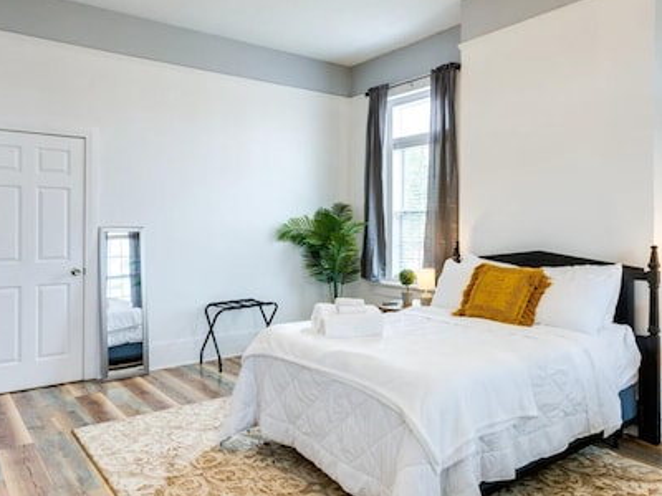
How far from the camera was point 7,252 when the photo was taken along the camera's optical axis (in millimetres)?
4120

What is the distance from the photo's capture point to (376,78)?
5.71m

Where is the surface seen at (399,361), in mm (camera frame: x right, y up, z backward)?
(292, -479, -2326)

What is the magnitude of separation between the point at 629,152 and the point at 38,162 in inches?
169

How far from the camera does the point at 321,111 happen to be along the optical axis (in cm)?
589

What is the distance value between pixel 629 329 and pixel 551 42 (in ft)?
6.58

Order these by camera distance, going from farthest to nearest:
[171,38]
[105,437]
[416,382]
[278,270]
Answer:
[278,270], [171,38], [105,437], [416,382]

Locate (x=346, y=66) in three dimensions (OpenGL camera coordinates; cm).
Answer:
(18, 209, -606)

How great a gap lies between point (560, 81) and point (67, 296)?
4134 mm

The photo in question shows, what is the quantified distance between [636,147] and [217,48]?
3724 mm

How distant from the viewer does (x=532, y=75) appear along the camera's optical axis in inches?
152

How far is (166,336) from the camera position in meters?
4.95

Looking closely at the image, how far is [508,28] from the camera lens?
3.96 metres

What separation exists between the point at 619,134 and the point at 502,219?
3.36ft

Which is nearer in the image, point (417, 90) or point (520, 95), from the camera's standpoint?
point (520, 95)

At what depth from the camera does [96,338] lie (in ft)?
14.9

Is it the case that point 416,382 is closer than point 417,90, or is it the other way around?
point 416,382

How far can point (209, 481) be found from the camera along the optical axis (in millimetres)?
2731

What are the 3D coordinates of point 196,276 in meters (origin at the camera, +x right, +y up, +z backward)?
(-1.28, -0.27, -5.12)

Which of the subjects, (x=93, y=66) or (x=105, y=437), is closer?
(x=105, y=437)

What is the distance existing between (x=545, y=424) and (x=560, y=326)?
761 millimetres

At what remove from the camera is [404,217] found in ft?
18.3

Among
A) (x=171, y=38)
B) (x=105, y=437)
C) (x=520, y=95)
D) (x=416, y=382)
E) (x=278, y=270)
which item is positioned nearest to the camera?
(x=416, y=382)
